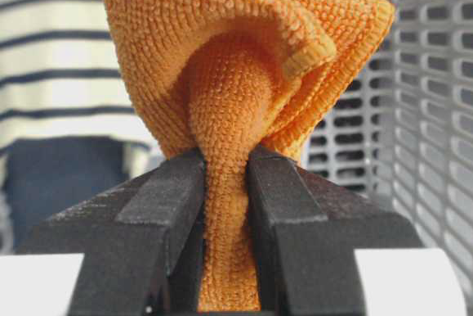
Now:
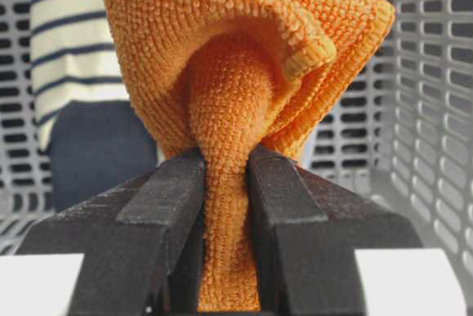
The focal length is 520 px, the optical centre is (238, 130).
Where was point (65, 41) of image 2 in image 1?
[7, 68]
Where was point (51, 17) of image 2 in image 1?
out of view
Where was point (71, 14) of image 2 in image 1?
[14, 36]
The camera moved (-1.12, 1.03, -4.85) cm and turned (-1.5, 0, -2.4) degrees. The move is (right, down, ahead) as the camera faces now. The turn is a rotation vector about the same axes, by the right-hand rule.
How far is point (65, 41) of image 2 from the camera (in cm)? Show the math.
Match in image 1: (7, 68)
Lens distortion: small
Corrected for the turn = (7, 68) rotated by (1.5, 0, 2.4) degrees = (9, 44)
Shift in x = 9 - 65 = -56 px
Pixels from centre = 9 - 238 = -229 px
Depth = (focal length * move right - pixels from centre * move ahead) / shift = (520 * (-1.12) - (-229) * (-4.85)) / (-56) = (-582.4 - 1110.65) / (-56) = -1693.05 / (-56) = 30.2 cm
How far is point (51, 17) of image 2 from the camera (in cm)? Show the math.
Match in image 1: out of view, so can't triangulate
Depth: about 30.7 cm
